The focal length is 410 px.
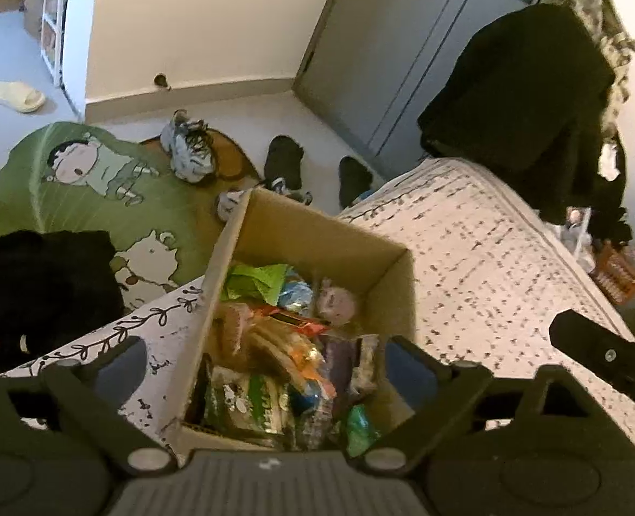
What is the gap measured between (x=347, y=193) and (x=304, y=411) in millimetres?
1032

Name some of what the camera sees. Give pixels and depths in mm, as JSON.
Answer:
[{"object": "pinkish packet", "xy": [340, 301], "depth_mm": 362}]

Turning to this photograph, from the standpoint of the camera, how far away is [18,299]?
0.569 meters

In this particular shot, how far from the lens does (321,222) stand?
328 mm

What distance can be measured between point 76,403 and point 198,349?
0.153 metres

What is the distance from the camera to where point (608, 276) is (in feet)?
2.179

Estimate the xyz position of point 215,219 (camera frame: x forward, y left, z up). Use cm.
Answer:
(98.3, 25.3, 9.6)

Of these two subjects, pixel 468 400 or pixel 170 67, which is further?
pixel 170 67

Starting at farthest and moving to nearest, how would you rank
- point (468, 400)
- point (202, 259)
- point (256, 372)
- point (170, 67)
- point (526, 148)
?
point (170, 67) → point (202, 259) → point (526, 148) → point (256, 372) → point (468, 400)

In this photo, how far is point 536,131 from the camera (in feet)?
1.989

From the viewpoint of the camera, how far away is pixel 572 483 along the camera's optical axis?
0.049m

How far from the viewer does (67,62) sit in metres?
0.973

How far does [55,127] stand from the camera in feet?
3.086

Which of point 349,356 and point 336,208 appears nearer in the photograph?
point 349,356

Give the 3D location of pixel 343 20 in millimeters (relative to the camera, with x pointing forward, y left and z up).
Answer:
(1314, -120, 875)

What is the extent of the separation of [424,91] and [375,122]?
0.756 feet

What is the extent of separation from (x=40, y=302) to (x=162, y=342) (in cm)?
47.0

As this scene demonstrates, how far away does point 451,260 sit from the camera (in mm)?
509
